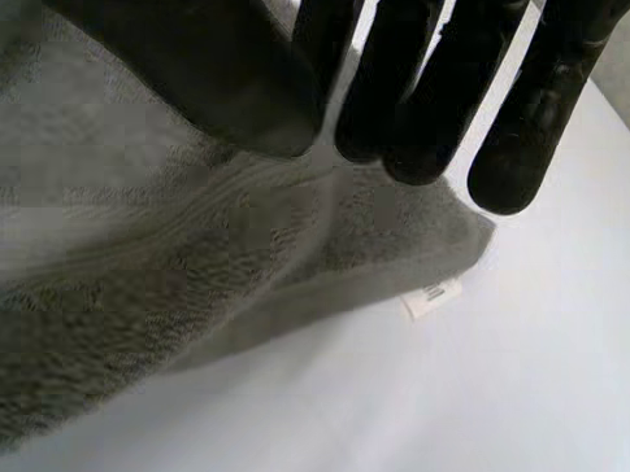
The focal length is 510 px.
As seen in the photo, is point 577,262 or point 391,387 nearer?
point 391,387

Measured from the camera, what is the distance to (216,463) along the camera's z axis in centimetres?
19.4

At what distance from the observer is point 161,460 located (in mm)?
187

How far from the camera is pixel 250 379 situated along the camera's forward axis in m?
0.211

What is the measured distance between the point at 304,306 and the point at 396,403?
0.205 feet

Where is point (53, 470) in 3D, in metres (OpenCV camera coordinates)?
(-0.082, 0.074, 0.171)

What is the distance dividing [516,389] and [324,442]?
0.127 m

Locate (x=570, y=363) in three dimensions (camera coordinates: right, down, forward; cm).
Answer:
(16.2, 8.1, 31.7)

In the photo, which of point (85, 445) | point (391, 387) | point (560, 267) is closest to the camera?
point (85, 445)

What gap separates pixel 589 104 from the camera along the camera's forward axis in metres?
0.536

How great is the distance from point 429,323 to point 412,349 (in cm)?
2.0

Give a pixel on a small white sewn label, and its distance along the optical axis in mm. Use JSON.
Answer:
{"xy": [431, 300], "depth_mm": 275}

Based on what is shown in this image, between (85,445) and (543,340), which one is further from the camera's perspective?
(543,340)

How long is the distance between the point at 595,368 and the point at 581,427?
0.048m

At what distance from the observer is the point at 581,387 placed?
0.314 meters

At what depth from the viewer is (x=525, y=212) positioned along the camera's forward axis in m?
0.362

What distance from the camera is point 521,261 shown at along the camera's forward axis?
13.10 inches

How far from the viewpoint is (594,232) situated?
0.406 m
